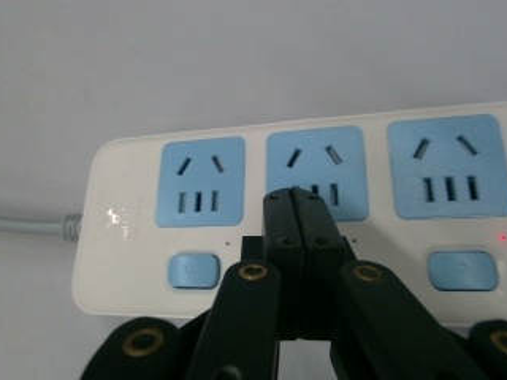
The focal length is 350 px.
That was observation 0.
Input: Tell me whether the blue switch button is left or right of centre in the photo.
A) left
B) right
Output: B) right
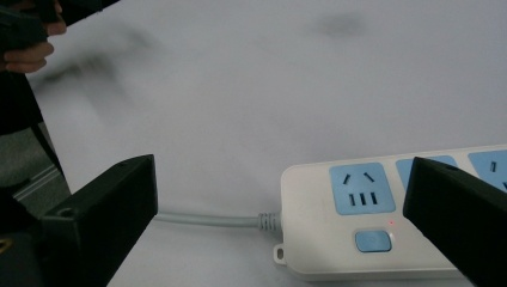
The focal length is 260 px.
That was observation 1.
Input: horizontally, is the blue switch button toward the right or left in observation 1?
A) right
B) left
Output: A) right
